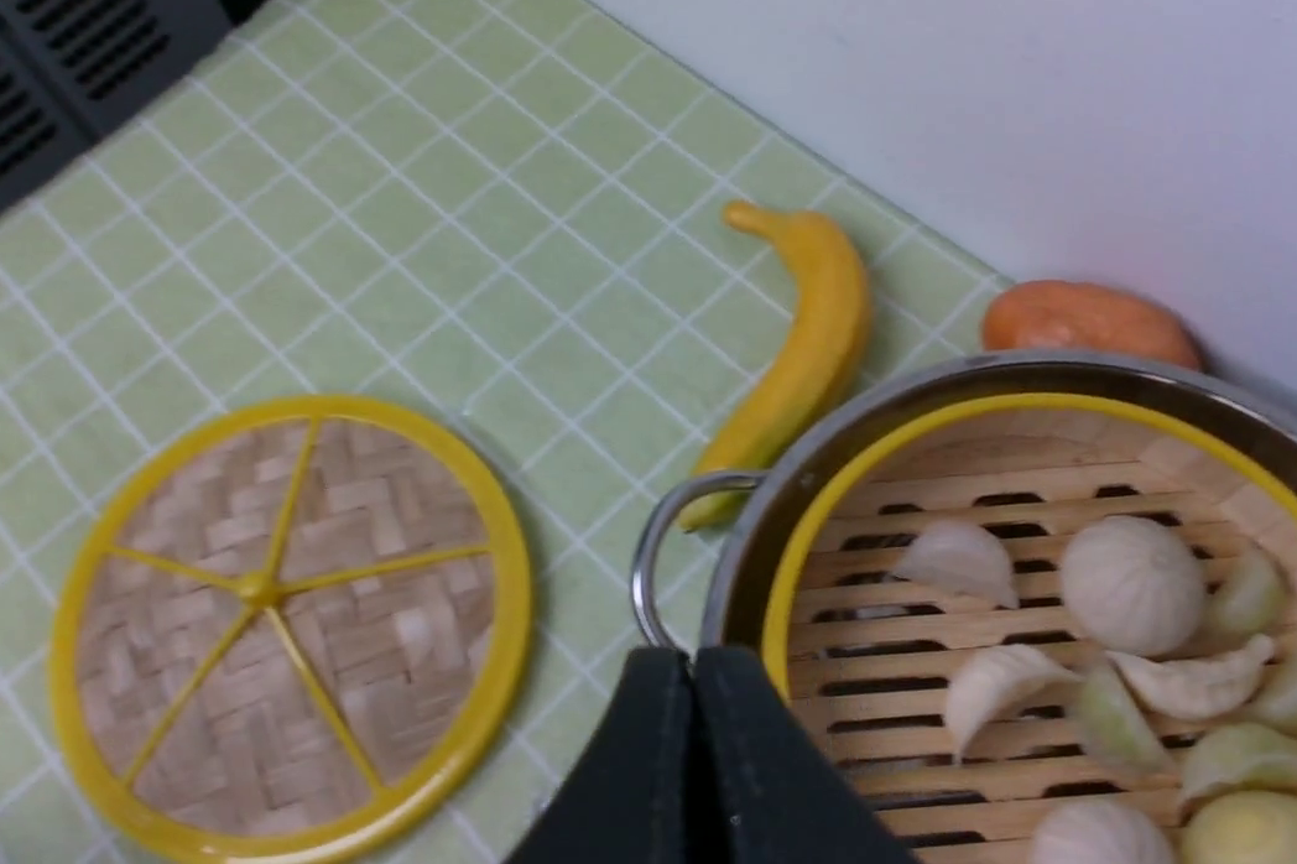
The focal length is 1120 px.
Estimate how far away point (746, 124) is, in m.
0.605
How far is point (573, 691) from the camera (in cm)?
47.8
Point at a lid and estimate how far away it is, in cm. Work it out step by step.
Pixel: (290, 641)
Opposite edges: (55, 636), (529, 620)
Apparent size = √((529 − 55)² + (636 − 620)²) = 474 px
Actual size ≈ 20.5 cm
Distance = focal length × actual size ÷ apparent size = 1120 × 20.5 ÷ 474 = 48.4 cm
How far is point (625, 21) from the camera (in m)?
0.607
